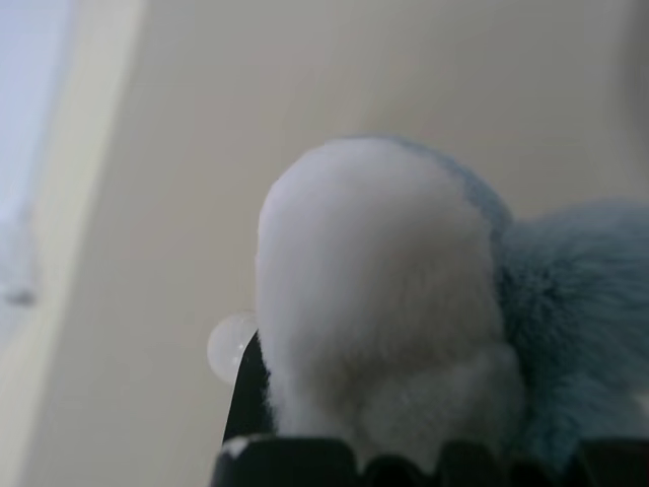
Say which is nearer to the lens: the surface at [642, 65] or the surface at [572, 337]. The surface at [572, 337].
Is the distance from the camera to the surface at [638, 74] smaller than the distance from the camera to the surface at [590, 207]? No.
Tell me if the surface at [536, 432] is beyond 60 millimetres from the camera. Yes.
